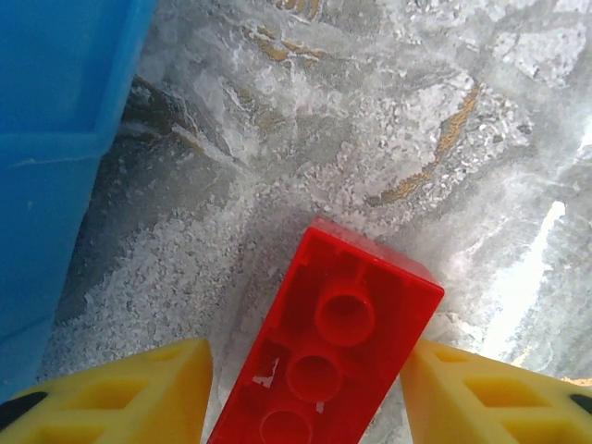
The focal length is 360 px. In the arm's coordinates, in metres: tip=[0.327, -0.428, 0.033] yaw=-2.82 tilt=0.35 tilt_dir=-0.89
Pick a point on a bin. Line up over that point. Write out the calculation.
Bin: pixel (46, 139)
Going straight down, the gripper lands at: (305, 359)
Offset right in the picture ≈ -0.041 m
Offset up in the picture ≈ 0.053 m
Picture right, in the arm's axes = (cos(yaw), sin(yaw)) = (cos(-2.82), sin(-2.82)) = (-0.949, -0.316)
Picture up, in the arm's axes = (-sin(yaw), cos(yaw)) = (0.316, -0.949)
Move = offset right × picture right + offset up × picture up = -0.041 × (-0.949, -0.316) + 0.053 × (0.316, -0.949) = (0.056, -0.037) m
Target = tip + move = (0.327, -0.428) + (0.056, -0.037) = (0.383, -0.465) m
Length of the move = √(0.056² + (-0.037)²) = 0.067 m
Lined up before moving (within 0.02 m)? 0.067 ≥ 0.02, so no
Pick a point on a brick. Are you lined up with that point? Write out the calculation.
Brick: pixel (327, 357)
Going straight down, the gripper lands at: (305, 359)
Offset right in the picture ≈ 0.007 m
Offset up in the picture ≈ 0.006 m
Picture right, in the arm's axes = (cos(yaw), sin(yaw)) = (cos(-2.82), sin(-2.82)) = (-0.949, -0.316)
Picture up, in the arm's axes = (-sin(yaw), cos(yaw)) = (0.316, -0.949)
Move = offset right × picture right + offset up × picture up = 0.007 × (-0.949, -0.316) + 0.006 × (0.316, -0.949) = (-0.005, -0.008) m
Target = tip + move = (0.327, -0.428) + (-0.005, -0.008) = (0.322, -0.436) m
Length of the move = √((-0.005)² + (-0.008)²) = 0.009 m
Lined up (within 0.02 m)? 0.009 < 0.02, so yes
